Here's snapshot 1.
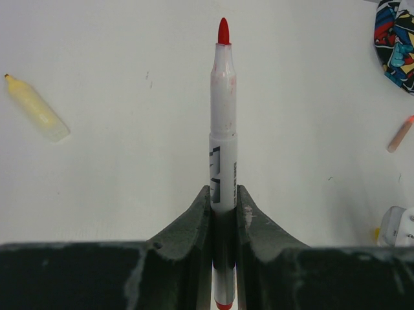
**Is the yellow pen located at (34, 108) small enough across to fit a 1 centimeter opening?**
Nope.

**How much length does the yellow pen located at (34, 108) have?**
10.5 centimeters.

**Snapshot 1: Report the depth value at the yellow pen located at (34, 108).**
32.7 centimeters.

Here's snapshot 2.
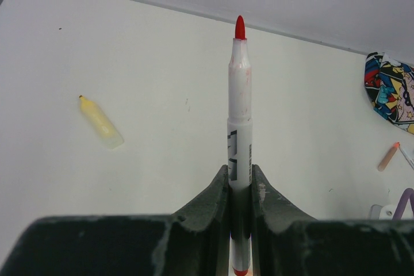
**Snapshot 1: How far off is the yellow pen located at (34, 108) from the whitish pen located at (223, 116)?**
33.3 centimeters.

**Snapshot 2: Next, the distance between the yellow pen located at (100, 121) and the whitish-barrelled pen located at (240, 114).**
36.2 centimeters.

